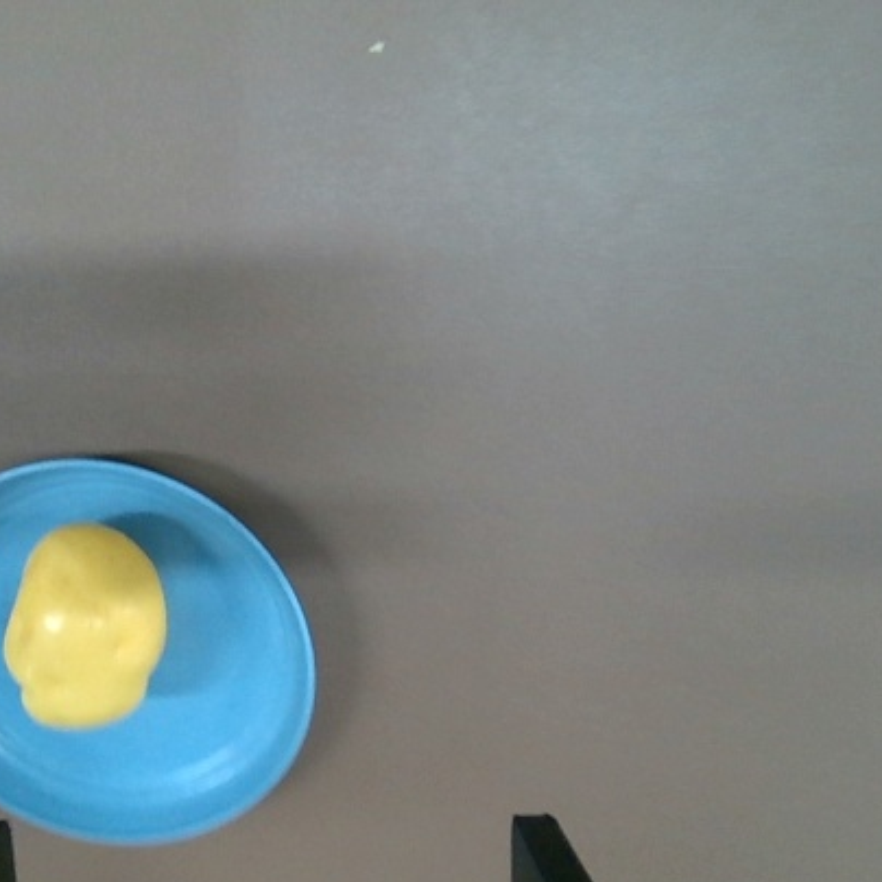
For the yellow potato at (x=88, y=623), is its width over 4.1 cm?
yes
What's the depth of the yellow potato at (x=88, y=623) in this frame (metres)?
That's 0.358 m.
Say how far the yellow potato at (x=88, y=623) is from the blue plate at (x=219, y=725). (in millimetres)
Close to 94 mm.
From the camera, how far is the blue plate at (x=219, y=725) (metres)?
Its depth is about 0.415 m.
